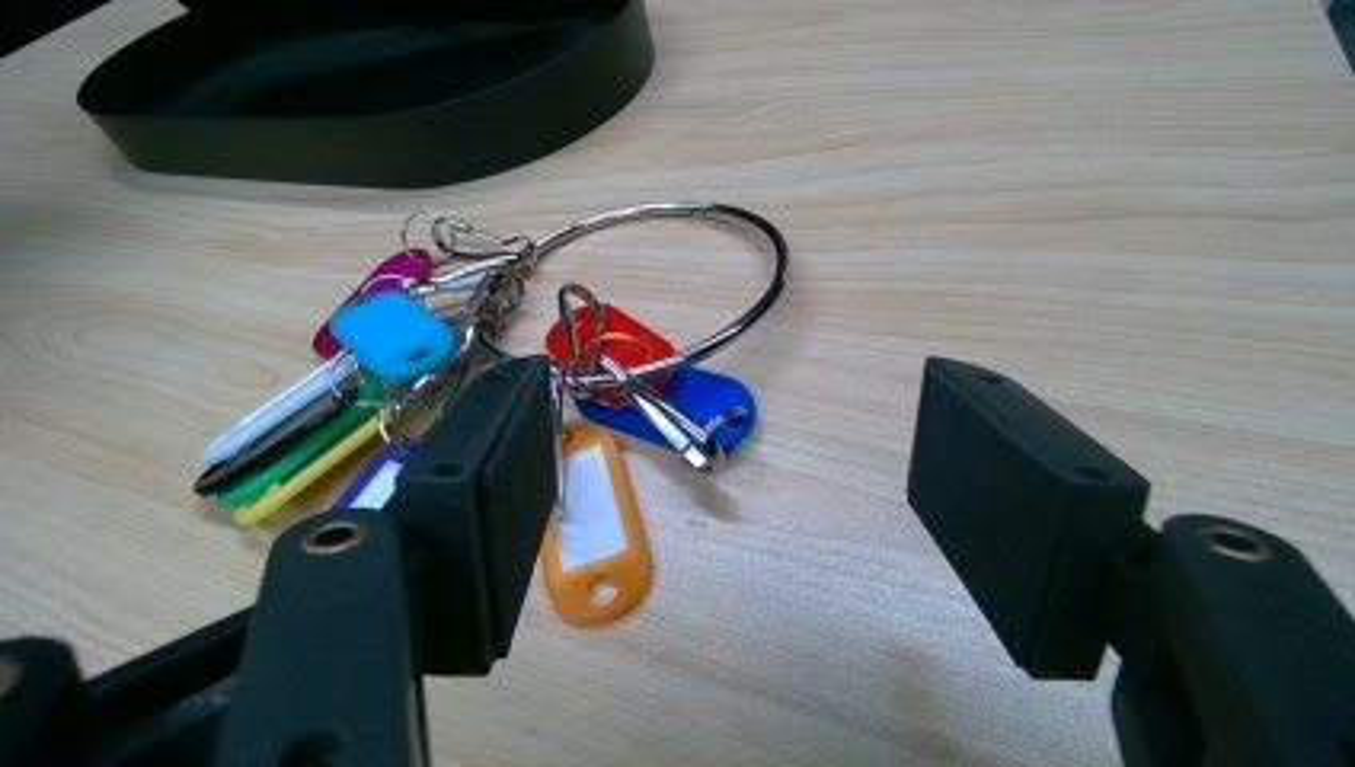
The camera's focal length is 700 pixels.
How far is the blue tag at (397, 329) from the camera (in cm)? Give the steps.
True span ≈ 2.1 cm
Opposite edges: (364, 364), (420, 307)
Span in pixels = √((420 − 364)² + (364 − 307)²) = 80 px
Depth = focal length × true span / span in pixels = 700 × 2.1 / 80 = 18.4 cm
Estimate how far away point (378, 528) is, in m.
0.068
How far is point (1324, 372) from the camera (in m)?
0.140
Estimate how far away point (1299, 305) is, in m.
0.152
